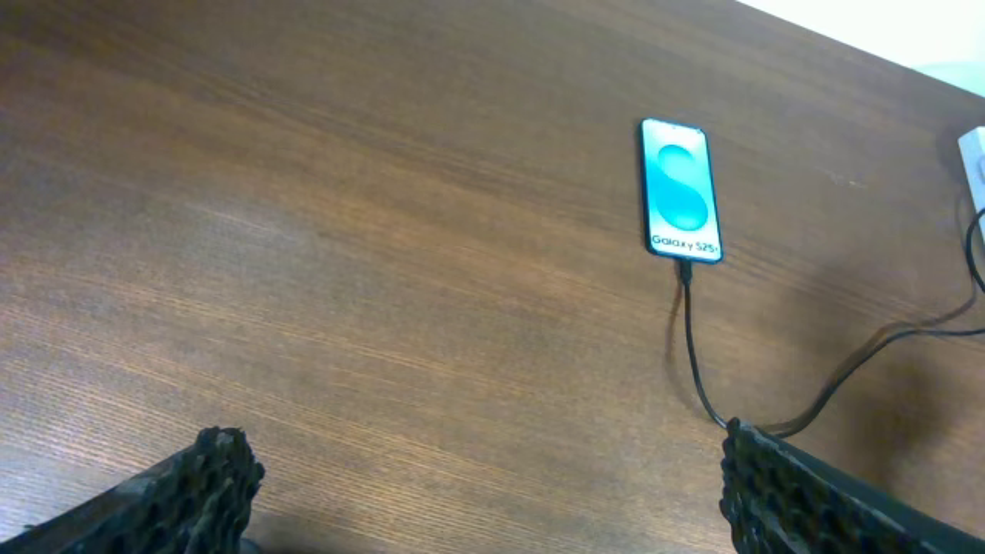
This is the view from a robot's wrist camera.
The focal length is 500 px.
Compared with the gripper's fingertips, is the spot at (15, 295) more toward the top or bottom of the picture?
The spot at (15, 295) is closer to the top edge than the gripper's fingertips.
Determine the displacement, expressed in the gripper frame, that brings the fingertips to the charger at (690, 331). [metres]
Move 0.173 metres right, 0.163 metres down and 0.303 metres forward.
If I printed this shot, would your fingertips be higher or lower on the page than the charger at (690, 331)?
The fingertips are lower in the shot.
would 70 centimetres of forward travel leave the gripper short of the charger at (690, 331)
nope
